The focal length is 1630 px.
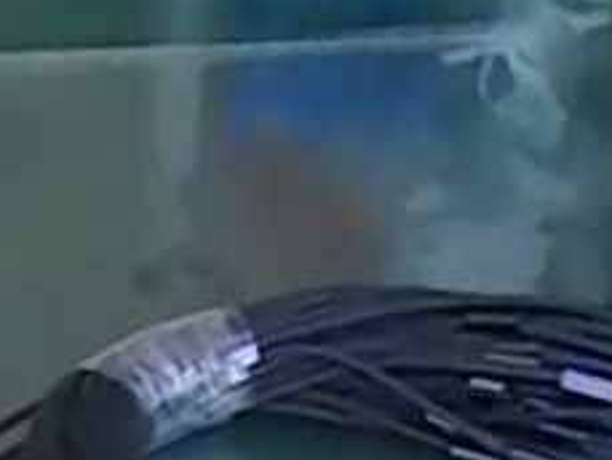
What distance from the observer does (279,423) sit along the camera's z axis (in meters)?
0.558

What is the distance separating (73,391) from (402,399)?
4.46 inches

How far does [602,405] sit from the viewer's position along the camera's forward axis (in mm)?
535

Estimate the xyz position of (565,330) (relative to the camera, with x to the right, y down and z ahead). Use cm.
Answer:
(8.7, 3.4, 54.4)

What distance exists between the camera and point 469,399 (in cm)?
54.4

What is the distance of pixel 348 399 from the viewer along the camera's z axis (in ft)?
1.812

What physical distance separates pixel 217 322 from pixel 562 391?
119 millimetres

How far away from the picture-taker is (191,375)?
1.791 ft

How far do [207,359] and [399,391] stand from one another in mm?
66

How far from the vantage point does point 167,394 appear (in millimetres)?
538

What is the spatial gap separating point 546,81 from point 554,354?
1.985 ft

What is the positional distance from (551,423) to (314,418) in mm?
81

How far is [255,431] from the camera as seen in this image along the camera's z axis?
561mm

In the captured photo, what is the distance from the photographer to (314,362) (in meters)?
0.548

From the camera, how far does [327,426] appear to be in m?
0.559

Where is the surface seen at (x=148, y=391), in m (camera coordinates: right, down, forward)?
(-0.051, 0.053, 0.530)

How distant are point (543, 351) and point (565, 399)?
0.69 inches

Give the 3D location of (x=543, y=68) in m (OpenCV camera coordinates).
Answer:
(0.162, -0.110, 1.113)
